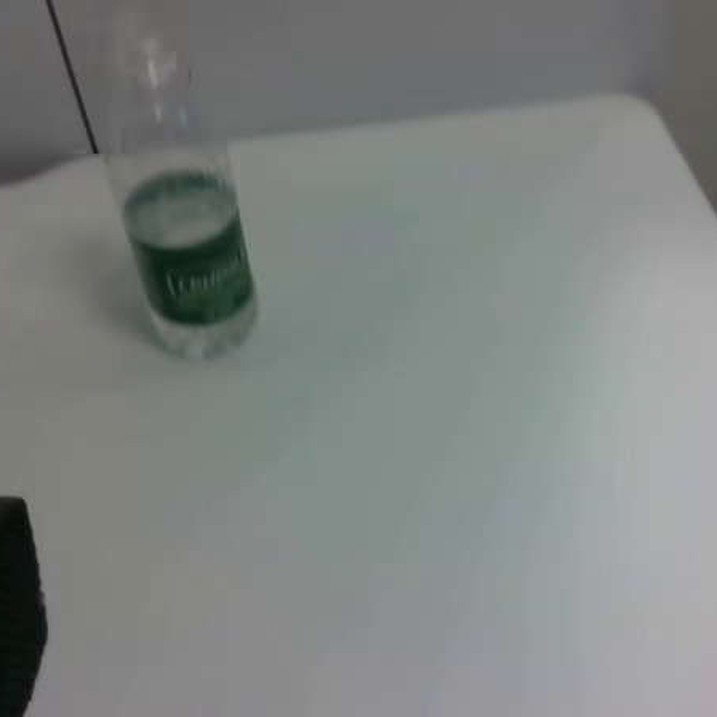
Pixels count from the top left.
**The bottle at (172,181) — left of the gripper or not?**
Yes.

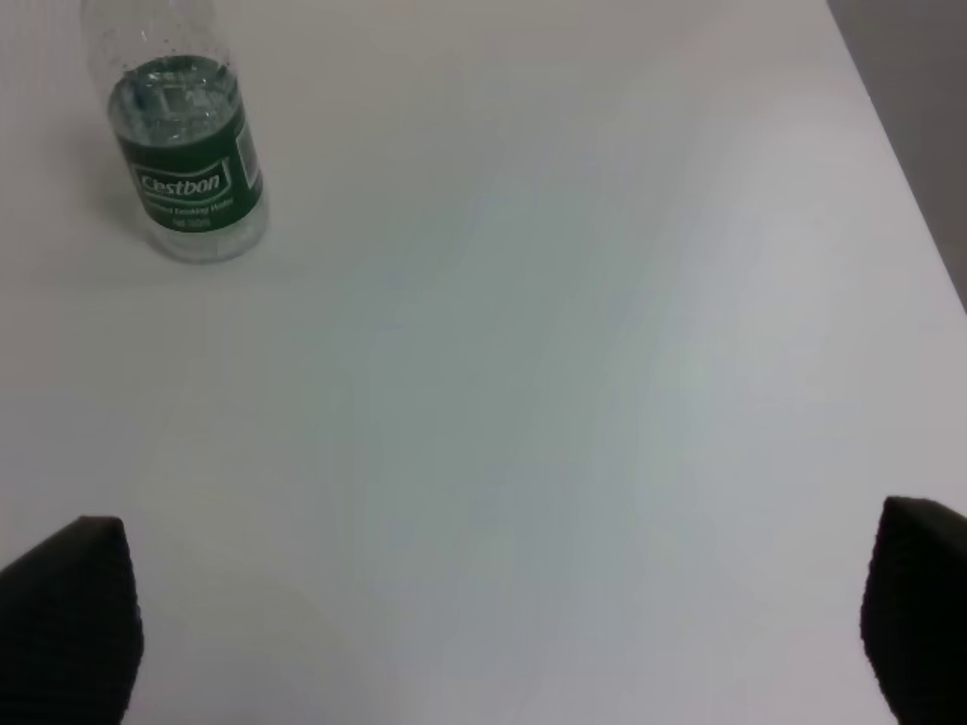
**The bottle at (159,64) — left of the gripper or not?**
Yes.

